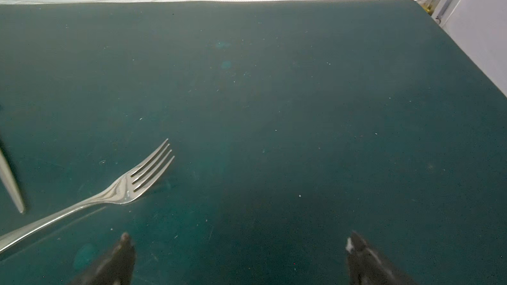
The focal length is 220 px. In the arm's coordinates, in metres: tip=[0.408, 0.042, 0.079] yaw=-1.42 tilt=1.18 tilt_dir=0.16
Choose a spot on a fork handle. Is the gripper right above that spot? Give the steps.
Fork handle: at (1, 165)
Where the gripper would land: (239, 274)
Error right in the image ≈ -0.222 m
Error up in the image ≈ 0.079 m
Image right, in the arm's axes = (cos(yaw), sin(yaw)) = (cos(-1.42), sin(-1.42)) = (0.150, -0.989)
Image up, in the arm's axes = (-sin(yaw), cos(yaw)) = (0.989, 0.150)
Move = error right * image right + error up * image up = -0.222 * (0.150, -0.989) + 0.079 * (0.989, 0.150) = (0.045, 0.231) m
New position = tip + move = (0.408, 0.042) + (0.045, 0.231) = (0.453, 0.273) m
Length of the move = sqrt(0.045^2 + 0.231^2) = 0.235 m
Lined up (within 0.02 m)? 0.235 >= 0.02, so no
